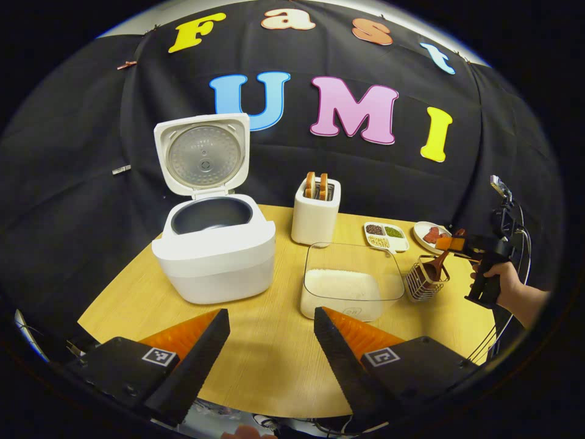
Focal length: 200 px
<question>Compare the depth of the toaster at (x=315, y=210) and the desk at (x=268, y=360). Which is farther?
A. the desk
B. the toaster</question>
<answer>B. the toaster</answer>
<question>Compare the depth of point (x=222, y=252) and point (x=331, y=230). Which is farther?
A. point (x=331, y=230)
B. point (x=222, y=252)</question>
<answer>A. point (x=331, y=230)</answer>
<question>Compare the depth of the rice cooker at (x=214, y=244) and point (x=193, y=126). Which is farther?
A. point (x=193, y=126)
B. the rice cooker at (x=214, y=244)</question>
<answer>A. point (x=193, y=126)</answer>
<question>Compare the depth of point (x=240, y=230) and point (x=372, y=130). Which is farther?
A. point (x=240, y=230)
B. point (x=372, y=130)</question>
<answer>B. point (x=372, y=130)</answer>
